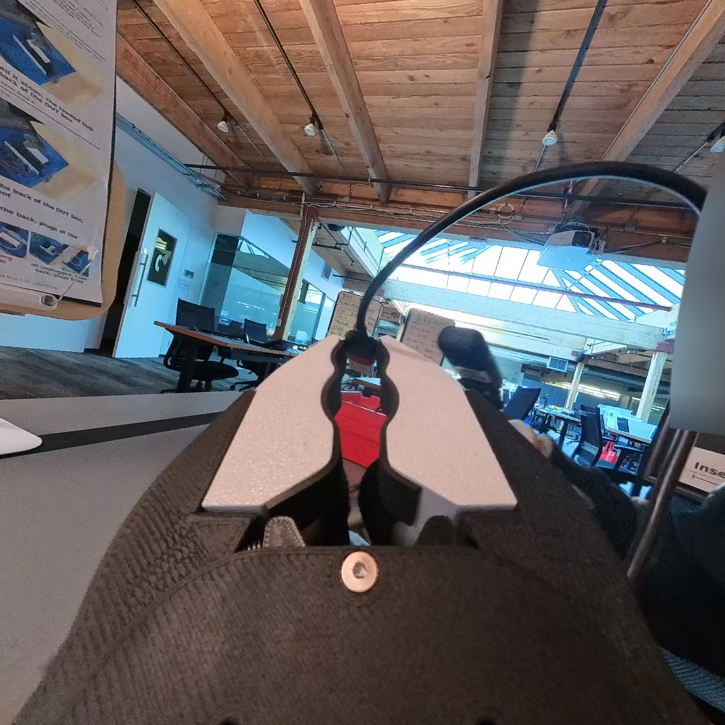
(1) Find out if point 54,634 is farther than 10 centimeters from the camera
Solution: yep
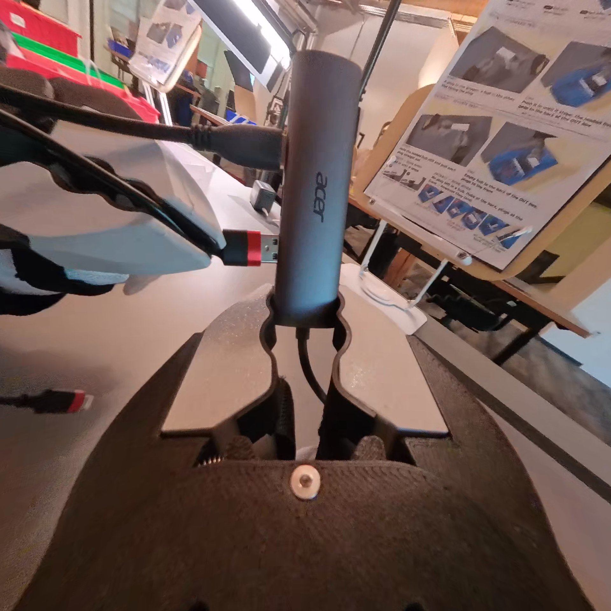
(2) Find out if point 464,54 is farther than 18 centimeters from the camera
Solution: yep
